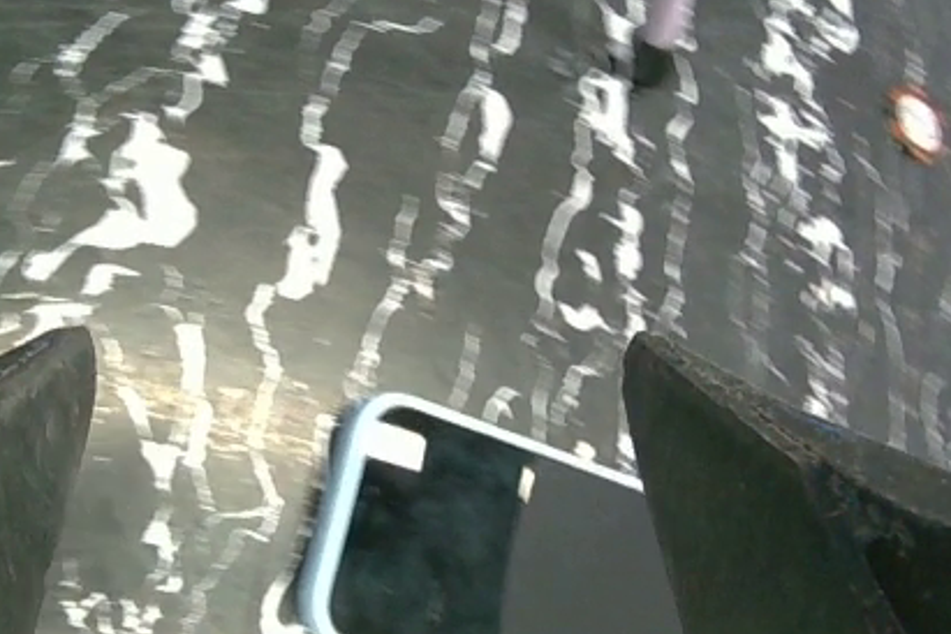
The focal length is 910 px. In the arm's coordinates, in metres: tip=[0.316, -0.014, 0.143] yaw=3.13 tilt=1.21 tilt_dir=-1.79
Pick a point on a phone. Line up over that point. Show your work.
Phone: at (475, 556)
Where the gripper would land: (149, 418)
Error right in the image ≈ 0.099 m
Error up in the image ≈ -0.037 m
Image right, in the arm's axes = (cos(yaw), sin(yaw)) = (cos(3.13), sin(3.13)) = (-1.000, 0.012)
Image up, in the arm's axes = (-sin(yaw), cos(yaw)) = (-0.012, -1.000)
Move = error right × image right + error up × image up = 0.099 × (-1.000, 0.012) + (-0.037) × (-0.012, -1.000) = (-0.099, 0.038) m
Goal = tip + move = (0.316, -0.014) + (-0.099, 0.038) = (0.217, 0.024) m
Length of the move = √((-0.099)² + 0.038²) = 0.106 m
Lined up before the move (within 0.02 m)? 0.106 ≥ 0.02, so no
